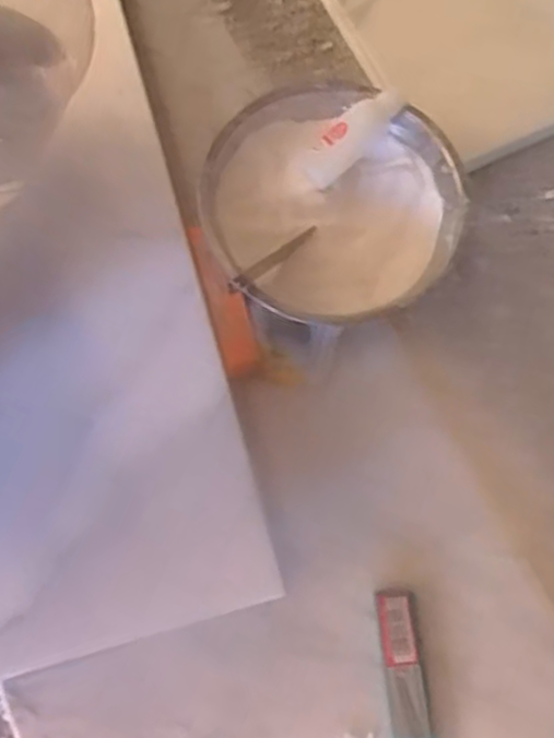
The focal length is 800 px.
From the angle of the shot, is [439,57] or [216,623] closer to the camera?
[216,623]

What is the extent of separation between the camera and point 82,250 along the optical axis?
48.5 centimetres

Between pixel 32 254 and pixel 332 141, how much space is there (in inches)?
7.85

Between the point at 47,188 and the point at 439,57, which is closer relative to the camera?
the point at 47,188

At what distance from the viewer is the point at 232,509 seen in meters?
0.435

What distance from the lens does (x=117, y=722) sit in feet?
1.452

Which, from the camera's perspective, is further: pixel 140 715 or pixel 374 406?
pixel 374 406

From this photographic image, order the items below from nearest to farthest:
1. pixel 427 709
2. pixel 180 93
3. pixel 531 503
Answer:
1. pixel 427 709
2. pixel 531 503
3. pixel 180 93

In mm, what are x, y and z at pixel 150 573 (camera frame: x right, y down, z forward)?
(-69, 111, 435)

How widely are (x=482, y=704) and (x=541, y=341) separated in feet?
0.750

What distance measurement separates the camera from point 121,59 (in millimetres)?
513

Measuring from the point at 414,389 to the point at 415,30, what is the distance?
10.47 inches

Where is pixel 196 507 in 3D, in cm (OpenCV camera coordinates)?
(-4.4, 7.5, 43.6)

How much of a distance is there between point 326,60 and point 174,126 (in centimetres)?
12.8

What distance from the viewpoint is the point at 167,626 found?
1.426 ft

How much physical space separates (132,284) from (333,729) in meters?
0.278

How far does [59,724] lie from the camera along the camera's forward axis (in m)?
0.440

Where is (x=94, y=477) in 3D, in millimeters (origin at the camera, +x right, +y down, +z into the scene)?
(-101, 60, 444)

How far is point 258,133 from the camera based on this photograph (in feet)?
1.677

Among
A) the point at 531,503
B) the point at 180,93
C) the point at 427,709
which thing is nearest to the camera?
the point at 427,709

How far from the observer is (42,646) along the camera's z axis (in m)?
0.439

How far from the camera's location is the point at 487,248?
551 mm

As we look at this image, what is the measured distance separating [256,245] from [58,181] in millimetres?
129
